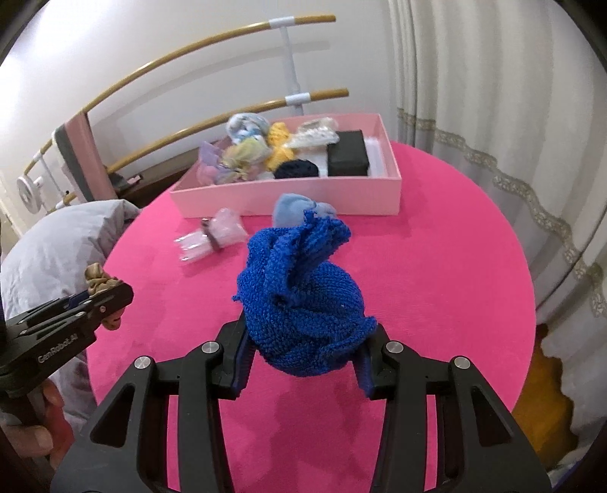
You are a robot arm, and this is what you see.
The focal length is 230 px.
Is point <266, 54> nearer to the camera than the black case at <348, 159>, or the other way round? the black case at <348, 159>
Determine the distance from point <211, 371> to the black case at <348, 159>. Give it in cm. 27.0cm
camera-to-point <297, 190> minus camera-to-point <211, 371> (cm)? 16.6cm
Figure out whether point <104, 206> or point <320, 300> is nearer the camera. point <320, 300>
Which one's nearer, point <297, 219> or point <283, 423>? point <283, 423>
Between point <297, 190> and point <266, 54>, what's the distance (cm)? 138.1cm
